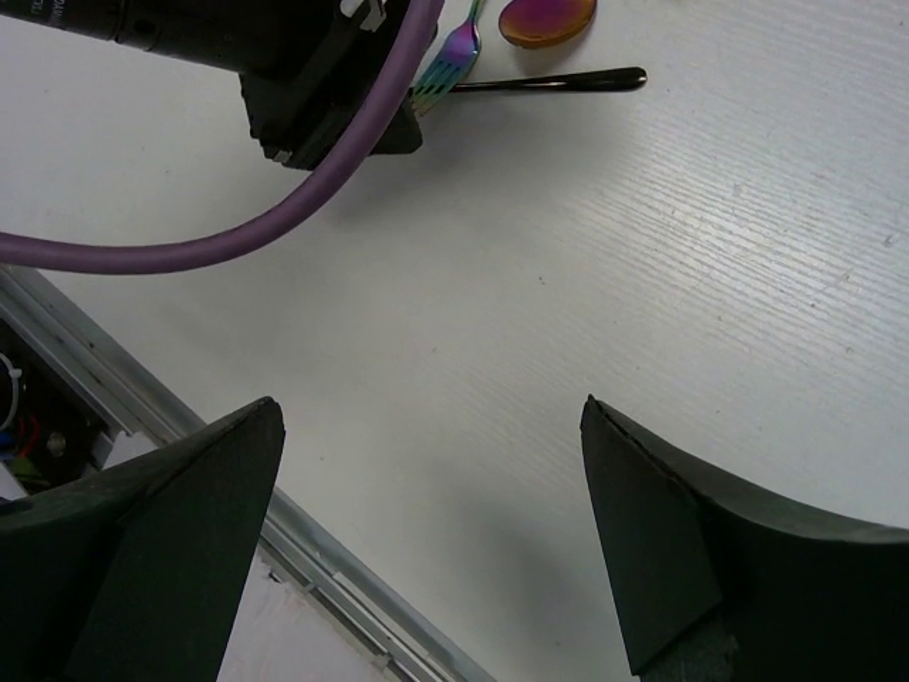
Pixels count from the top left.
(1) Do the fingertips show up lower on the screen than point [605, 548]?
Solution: No.
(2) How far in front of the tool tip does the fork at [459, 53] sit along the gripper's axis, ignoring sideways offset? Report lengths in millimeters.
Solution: 244 millimeters.
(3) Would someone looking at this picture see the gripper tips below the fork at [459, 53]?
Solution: Yes.
